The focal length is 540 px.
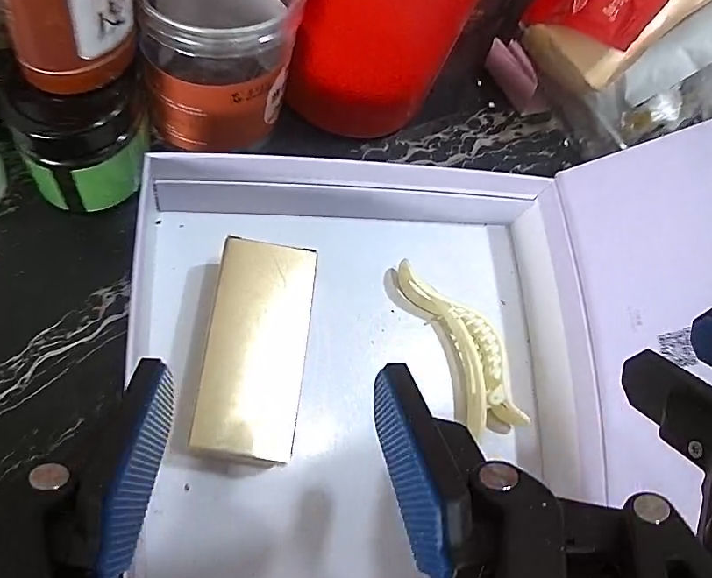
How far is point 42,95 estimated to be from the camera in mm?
204

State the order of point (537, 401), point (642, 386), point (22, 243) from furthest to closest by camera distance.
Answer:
point (537, 401) → point (22, 243) → point (642, 386)

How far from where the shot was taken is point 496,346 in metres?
0.30

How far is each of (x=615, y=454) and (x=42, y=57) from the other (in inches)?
12.65

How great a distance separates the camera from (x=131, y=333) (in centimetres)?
20.5

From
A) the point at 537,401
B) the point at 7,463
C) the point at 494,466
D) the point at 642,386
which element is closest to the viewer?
the point at 494,466

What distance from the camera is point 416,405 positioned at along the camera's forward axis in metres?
0.11

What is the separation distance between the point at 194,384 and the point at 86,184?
4.50 inches

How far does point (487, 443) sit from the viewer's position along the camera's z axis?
28.7 cm

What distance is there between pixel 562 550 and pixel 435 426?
3.8 cm

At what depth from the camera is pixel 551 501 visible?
7.8 centimetres

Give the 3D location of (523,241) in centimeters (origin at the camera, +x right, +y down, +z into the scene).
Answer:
(10.4, -2.7, 32.1)

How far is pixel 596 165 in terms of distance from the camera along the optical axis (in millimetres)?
275

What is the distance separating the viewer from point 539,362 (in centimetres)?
30.2

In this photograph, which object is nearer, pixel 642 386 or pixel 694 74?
pixel 642 386

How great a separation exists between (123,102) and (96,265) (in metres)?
0.09

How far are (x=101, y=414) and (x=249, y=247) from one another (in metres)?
0.11

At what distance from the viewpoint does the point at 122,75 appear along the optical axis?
21.7cm

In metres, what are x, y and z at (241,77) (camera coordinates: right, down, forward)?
(-0.052, -0.099, 0.235)

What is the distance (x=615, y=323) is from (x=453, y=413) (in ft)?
0.32

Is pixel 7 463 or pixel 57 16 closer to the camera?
pixel 57 16

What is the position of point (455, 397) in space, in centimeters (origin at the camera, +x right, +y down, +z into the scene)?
(5.6, 6.0, 29.1)

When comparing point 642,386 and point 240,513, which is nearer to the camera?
point 642,386
